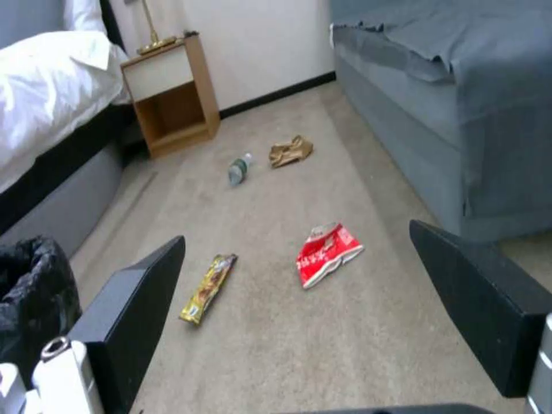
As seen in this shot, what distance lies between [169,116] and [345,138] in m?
1.295

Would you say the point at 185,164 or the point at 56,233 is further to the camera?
the point at 185,164

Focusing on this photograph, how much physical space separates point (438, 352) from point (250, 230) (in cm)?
55.3

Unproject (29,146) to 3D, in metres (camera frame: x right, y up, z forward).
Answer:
(-0.826, 0.143, 0.949)

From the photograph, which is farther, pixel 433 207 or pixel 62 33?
pixel 62 33

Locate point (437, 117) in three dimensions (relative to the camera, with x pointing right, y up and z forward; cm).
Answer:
(30.8, 12.2, 53.5)

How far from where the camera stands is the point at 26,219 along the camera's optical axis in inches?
37.33

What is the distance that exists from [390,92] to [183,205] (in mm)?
817

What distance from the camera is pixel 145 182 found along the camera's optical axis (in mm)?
1481

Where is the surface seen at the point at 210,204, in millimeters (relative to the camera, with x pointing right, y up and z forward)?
(-248, -4, 1083)

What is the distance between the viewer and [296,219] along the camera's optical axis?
855 millimetres

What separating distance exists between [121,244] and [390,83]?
992mm

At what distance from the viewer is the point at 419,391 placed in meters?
0.425

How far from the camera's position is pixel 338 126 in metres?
1.300

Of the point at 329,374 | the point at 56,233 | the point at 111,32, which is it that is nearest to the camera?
the point at 329,374

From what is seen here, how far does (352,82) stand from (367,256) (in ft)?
2.706

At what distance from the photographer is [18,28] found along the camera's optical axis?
4.571 feet

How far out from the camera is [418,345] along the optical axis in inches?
18.73

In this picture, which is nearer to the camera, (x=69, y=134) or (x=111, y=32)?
(x=69, y=134)

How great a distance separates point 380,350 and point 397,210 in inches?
13.59

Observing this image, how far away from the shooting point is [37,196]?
1012 millimetres

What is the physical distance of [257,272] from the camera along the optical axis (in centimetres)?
73.0

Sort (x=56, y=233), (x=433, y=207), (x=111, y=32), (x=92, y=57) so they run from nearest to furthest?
(x=433, y=207) → (x=56, y=233) → (x=92, y=57) → (x=111, y=32)
